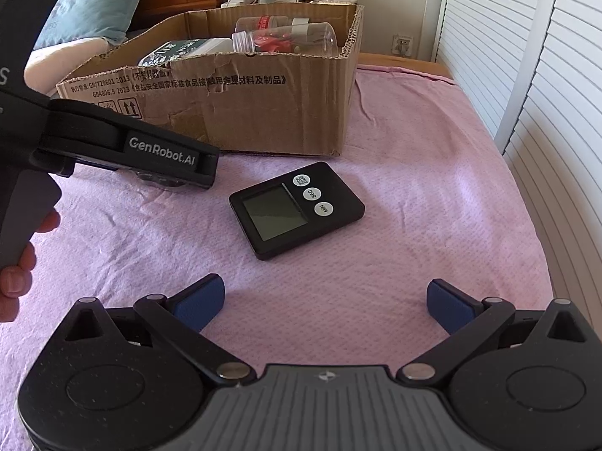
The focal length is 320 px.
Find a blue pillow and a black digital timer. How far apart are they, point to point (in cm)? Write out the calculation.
Blue pillow: at (99, 6), depth ≈ 68.0 cm
Black digital timer: at (291, 209), depth ≈ 18.2 cm
Gap in the image plane ≈ 100.7 cm
Depth gap = 68.0 − 18.2 = 49.8 cm
Total distance = √(gap in the image plane² + depth gap²) = √(100.7² + 49.8²) = 112.3 cm
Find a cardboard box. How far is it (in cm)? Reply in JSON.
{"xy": [282, 103], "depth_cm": 19.2}
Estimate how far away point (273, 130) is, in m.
0.207
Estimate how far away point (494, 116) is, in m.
0.657
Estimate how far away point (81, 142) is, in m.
0.089
